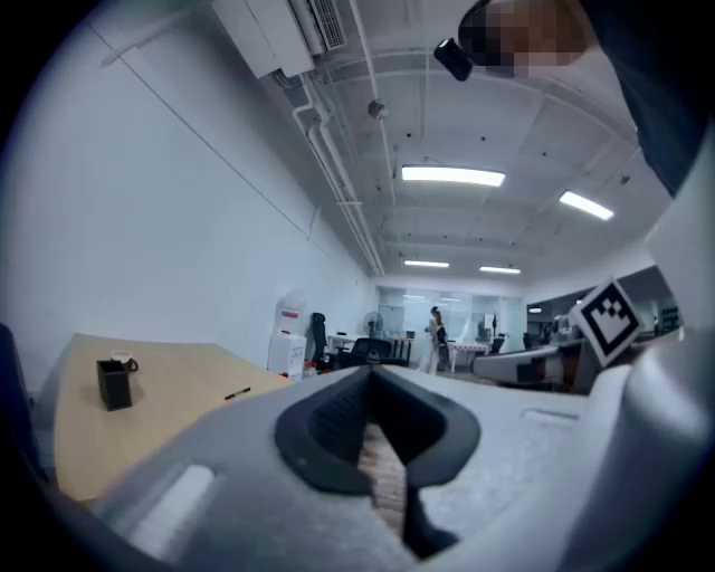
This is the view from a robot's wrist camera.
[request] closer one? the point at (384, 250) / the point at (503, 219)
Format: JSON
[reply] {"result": "point at (503, 219)"}
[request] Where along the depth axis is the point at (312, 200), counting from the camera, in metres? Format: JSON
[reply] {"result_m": 2.29}
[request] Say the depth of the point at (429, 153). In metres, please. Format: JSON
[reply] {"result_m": 2.06}
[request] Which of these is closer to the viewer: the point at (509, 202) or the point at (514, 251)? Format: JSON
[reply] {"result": "point at (509, 202)"}
